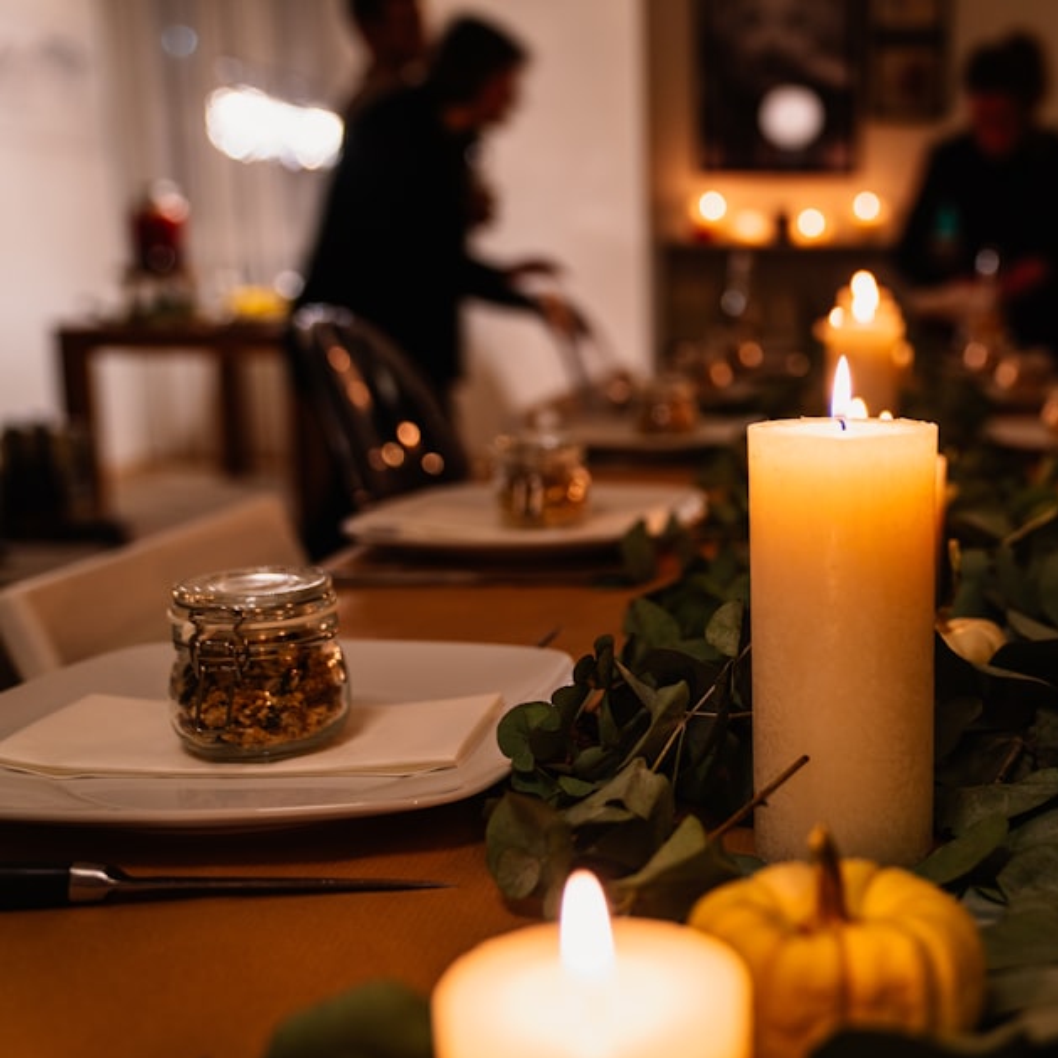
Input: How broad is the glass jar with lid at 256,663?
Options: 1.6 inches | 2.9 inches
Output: 2.9 inches
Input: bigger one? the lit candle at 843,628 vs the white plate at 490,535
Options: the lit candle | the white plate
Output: the white plate
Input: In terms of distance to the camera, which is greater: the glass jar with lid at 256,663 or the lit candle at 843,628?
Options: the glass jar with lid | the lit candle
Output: the glass jar with lid
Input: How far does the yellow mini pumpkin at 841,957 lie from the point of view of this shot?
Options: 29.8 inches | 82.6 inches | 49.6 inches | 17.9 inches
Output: 29.8 inches
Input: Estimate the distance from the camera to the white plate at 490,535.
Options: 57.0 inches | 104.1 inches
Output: 57.0 inches
